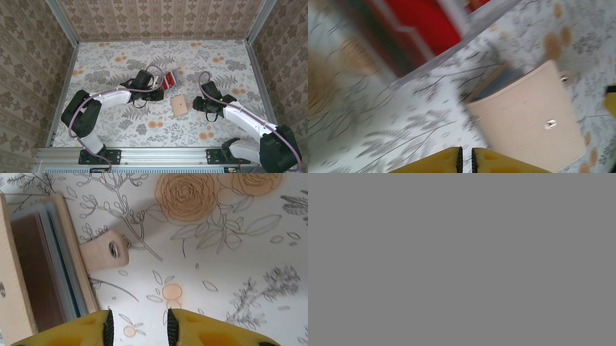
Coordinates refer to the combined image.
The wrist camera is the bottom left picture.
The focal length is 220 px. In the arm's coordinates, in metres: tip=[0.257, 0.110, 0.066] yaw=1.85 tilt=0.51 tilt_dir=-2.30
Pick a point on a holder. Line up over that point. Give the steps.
Holder: pixel (9, 269)
Where the gripper would land: (163, 287)
Error right in the image ≈ -0.072 m
Error up in the image ≈ 0.018 m
Image right, in the arm's axes = (cos(yaw), sin(yaw)) = (cos(1.85), sin(1.85)) = (-0.276, 0.961)
Image up, in the arm's axes = (-sin(yaw), cos(yaw)) = (-0.961, -0.276)
Move = error right · image right + error up · image up = -0.072 · (-0.276, 0.961) + 0.018 · (-0.961, -0.276) = (0.003, -0.074) m
New position = tip + move = (0.257, 0.110) + (0.003, -0.074) = (0.260, 0.036) m
Distance to move = √(0.003² + (-0.074)²) = 0.074 m
Lined up already (within 0.02 m)? 0.074 ≥ 0.02, so no
